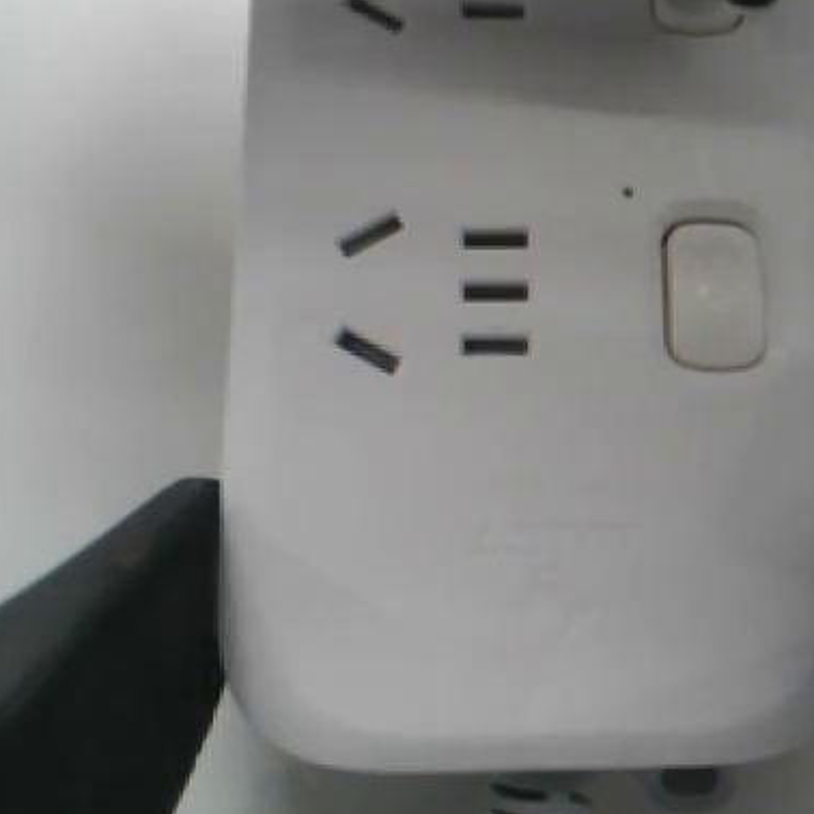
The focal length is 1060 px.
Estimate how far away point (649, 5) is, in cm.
11.6
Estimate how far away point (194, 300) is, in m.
0.144
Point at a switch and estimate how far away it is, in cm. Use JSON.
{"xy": [716, 283], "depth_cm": 10.9}
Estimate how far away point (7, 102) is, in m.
0.149
